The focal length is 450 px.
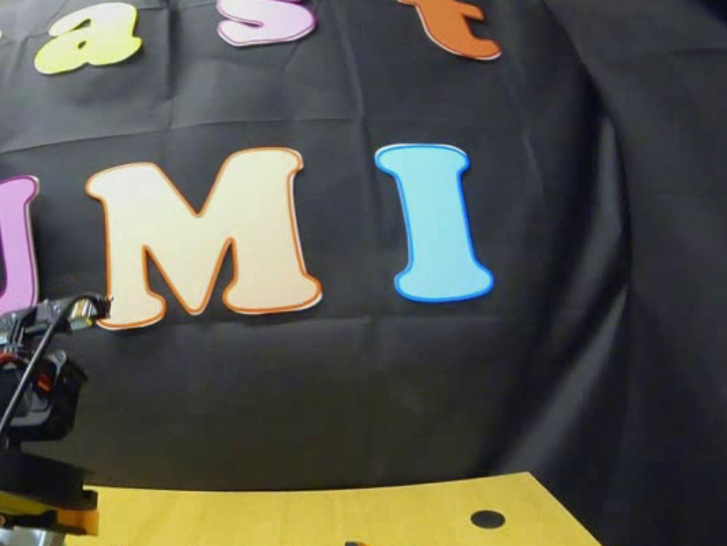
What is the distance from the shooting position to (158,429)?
61.5cm

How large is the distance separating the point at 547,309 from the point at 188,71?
0.842 metres

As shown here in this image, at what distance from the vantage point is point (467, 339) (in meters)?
0.705

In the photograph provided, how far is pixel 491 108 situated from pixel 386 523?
0.854 m

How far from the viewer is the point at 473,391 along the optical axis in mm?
706

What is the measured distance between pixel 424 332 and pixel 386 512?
1.072 ft

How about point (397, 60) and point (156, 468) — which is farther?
point (397, 60)

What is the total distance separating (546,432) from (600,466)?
19.7cm

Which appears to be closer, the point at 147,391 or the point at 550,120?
the point at 147,391

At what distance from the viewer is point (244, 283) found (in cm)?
65.8

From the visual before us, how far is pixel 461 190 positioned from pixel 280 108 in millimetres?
356

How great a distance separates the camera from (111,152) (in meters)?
0.677

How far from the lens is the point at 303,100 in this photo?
0.758 m

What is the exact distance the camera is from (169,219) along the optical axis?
66.1 centimetres

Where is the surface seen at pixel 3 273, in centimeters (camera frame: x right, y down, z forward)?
(-61.1, -3.9, 56.9)

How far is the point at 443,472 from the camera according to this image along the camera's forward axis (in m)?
0.698

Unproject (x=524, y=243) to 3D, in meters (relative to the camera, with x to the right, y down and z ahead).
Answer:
(0.289, -0.072, 0.743)

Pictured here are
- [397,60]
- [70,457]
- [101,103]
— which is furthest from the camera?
[397,60]

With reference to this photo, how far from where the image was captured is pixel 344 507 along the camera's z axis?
0.590 m

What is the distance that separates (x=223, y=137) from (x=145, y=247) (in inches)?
10.51

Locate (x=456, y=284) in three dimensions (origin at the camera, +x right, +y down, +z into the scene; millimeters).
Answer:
(154, 16, 711)

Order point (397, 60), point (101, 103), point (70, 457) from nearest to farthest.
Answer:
point (70, 457), point (101, 103), point (397, 60)
